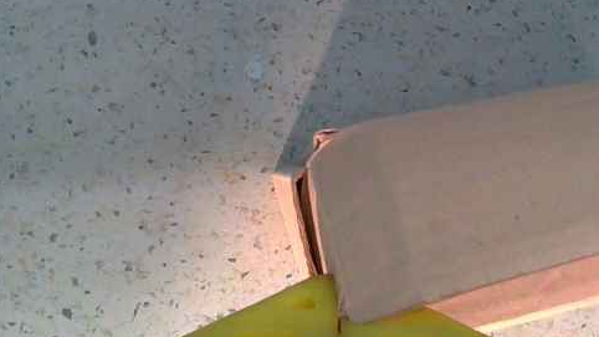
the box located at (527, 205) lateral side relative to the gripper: Right
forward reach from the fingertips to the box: 0.009m
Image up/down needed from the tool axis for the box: Up
